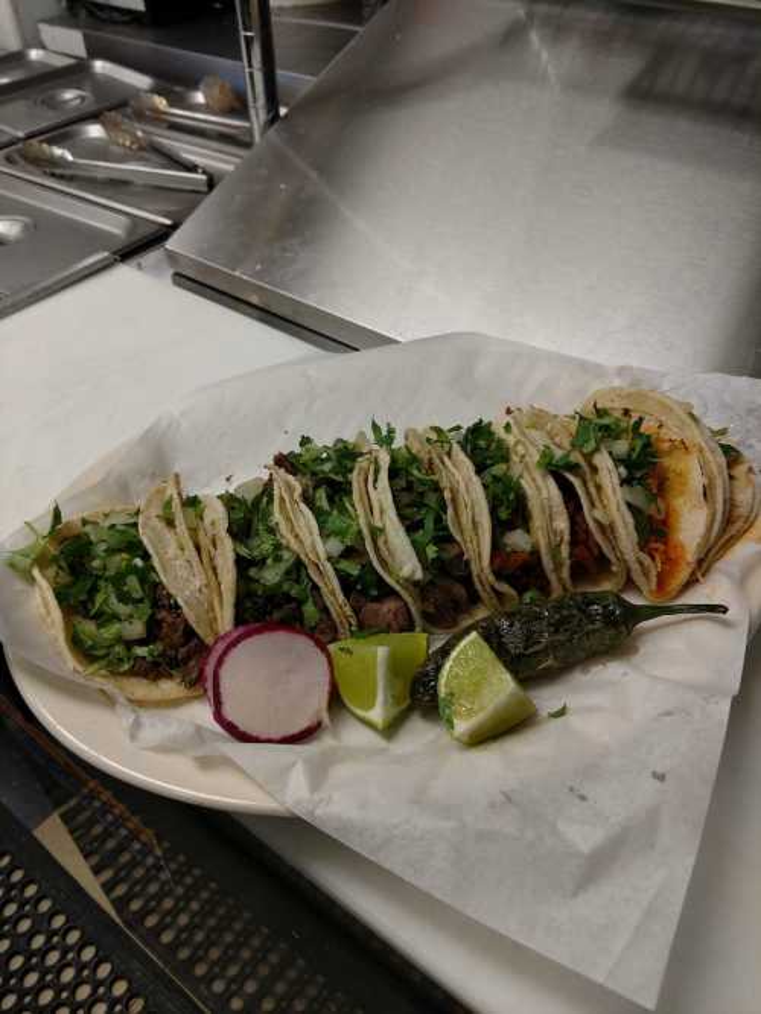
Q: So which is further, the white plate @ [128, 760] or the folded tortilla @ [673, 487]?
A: The folded tortilla
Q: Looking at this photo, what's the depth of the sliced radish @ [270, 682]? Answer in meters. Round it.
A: 0.45 meters
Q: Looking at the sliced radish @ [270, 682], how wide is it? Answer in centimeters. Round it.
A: 5 centimeters
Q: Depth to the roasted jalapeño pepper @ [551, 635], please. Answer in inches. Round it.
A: 18 inches
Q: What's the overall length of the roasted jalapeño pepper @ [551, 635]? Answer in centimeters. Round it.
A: 12 centimeters
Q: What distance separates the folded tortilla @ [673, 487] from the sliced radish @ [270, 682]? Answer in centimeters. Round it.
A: 19 centimeters
